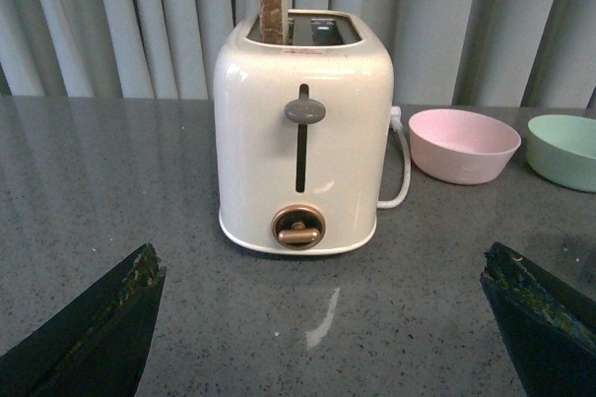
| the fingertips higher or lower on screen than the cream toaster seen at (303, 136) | lower |
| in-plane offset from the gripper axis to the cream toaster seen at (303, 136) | right: 0.6 centimetres and down: 4.0 centimetres |
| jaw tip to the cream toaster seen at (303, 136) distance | 15.5 centimetres |
